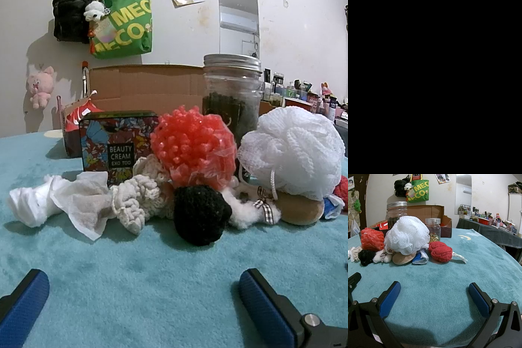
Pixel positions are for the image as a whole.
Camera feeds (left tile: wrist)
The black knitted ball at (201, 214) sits 12.5 centimetres from the camera.
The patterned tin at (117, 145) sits 18.6 centimetres from the camera.
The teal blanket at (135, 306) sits 8.8 centimetres from the camera.
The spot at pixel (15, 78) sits 109.5 centimetres from the camera.
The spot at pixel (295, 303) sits 9.1 centimetres from the camera.
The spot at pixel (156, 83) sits 50.3 centimetres from the camera.
